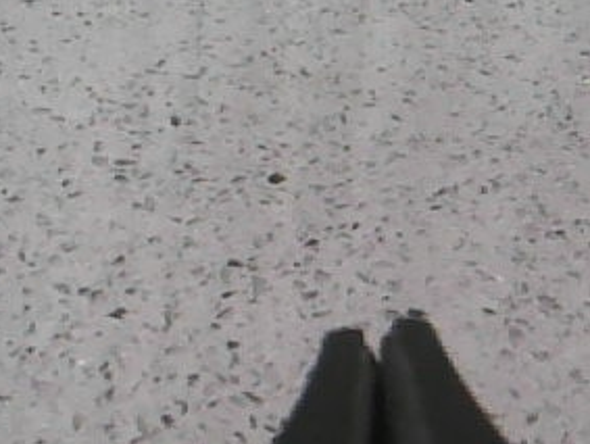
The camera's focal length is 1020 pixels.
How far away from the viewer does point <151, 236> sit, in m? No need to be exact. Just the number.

0.19

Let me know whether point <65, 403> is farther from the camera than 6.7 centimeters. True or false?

true

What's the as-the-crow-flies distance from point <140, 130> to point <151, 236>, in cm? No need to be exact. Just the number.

3

